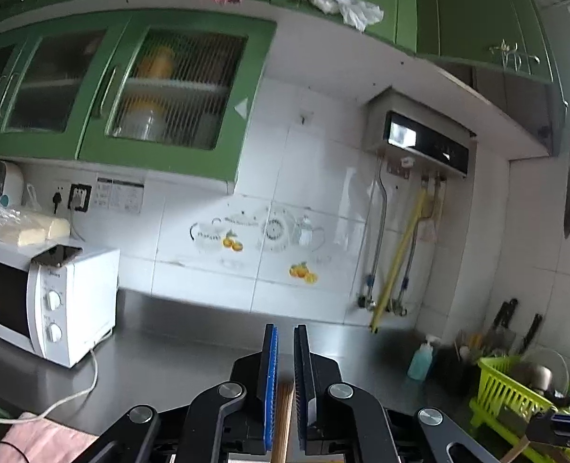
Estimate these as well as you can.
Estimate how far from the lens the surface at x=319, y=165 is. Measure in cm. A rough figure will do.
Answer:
94
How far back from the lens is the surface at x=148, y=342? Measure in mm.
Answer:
754
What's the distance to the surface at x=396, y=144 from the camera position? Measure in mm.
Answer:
780
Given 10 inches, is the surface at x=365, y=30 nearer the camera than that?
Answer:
no
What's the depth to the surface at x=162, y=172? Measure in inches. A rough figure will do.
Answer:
22
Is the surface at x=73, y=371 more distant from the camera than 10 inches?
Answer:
yes
